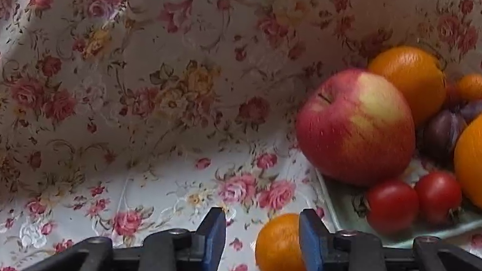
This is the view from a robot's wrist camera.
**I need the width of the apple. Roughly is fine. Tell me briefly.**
8 centimeters wide.

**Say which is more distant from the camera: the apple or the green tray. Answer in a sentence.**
The green tray, it's more distant.

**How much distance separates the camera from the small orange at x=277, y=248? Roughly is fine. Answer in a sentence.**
I'd say 18 centimeters.

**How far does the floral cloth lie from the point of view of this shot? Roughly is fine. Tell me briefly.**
Roughly 26 centimeters.

